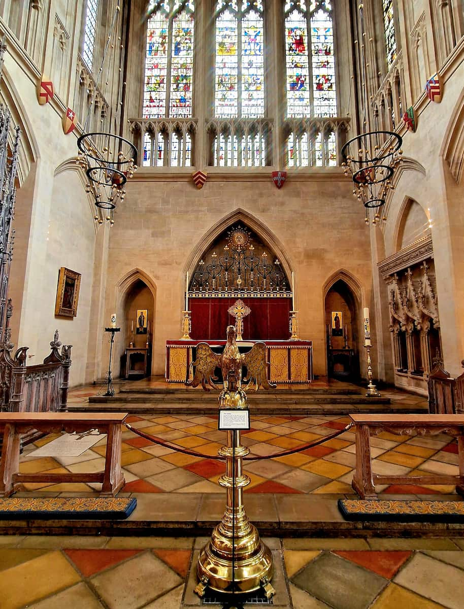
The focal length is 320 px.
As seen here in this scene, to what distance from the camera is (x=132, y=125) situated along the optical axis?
10.1m

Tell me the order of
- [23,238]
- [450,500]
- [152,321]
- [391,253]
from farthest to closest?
1. [152,321]
2. [391,253]
3. [23,238]
4. [450,500]

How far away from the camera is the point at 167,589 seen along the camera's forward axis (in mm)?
1651

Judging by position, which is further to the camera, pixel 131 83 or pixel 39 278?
pixel 131 83

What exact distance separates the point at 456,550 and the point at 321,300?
7389 millimetres

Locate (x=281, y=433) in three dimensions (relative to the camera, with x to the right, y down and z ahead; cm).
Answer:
(66, 172, 430)

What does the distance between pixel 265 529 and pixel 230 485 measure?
62 cm

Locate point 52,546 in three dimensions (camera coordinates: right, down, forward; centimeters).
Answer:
(-113, 152, 203)

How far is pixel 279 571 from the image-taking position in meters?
1.79

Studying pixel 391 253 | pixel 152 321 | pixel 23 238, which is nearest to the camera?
pixel 23 238

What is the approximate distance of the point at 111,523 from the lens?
219cm

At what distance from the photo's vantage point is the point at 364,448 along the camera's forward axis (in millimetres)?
2494

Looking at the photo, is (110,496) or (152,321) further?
(152,321)

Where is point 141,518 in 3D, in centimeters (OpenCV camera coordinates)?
(-62, 146, 221)

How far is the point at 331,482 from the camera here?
2797 millimetres

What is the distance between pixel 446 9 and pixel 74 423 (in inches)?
354

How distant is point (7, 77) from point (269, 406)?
698cm

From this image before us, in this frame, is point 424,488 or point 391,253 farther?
point 391,253

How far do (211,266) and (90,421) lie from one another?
7777mm

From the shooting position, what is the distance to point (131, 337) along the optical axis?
32.0ft

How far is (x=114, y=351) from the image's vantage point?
29.7 feet

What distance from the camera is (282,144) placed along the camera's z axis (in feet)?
32.6

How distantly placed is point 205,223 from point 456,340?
682 cm
